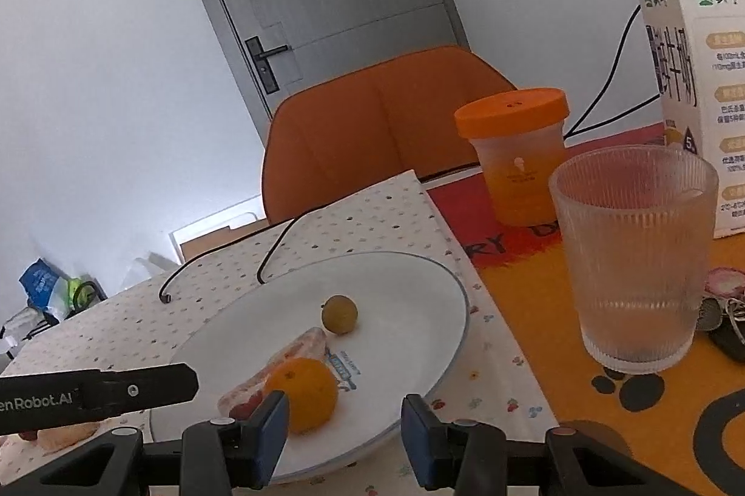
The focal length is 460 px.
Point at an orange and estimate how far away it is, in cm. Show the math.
Location: (307, 381)
Endpoints: (284, 362), (325, 422)
Span in the image = √((325 − 284)² + (422 − 362)²) = 73 px
True span ≈ 4.0 cm
Distance = focal length × true span / span in the image = 460 × 4.0 / 73 = 25.2 cm
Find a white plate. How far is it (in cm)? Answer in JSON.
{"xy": [402, 346], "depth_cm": 27.9}
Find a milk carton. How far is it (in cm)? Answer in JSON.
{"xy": [688, 53], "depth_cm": 19.6}
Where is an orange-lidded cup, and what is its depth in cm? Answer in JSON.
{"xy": [513, 130], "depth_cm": 32.6}
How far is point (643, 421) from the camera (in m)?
0.177
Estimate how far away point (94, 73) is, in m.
1.494
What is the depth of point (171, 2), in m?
1.397
